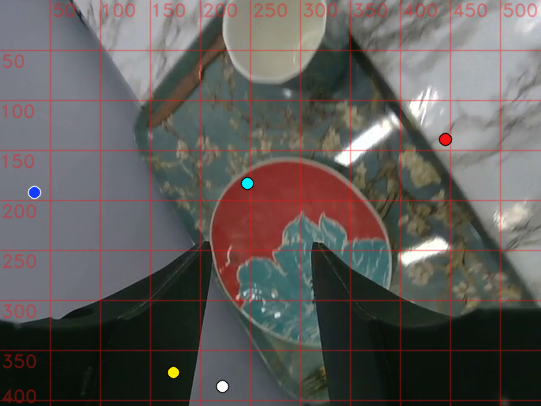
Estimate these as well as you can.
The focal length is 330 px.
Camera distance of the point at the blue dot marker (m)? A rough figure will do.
About 0.34 m
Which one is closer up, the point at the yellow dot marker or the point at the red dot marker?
The point at the yellow dot marker
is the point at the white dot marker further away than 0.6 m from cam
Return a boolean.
False
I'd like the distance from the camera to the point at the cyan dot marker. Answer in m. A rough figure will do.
About 0.37 m
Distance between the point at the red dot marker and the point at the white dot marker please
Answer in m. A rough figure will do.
About 0.36 m
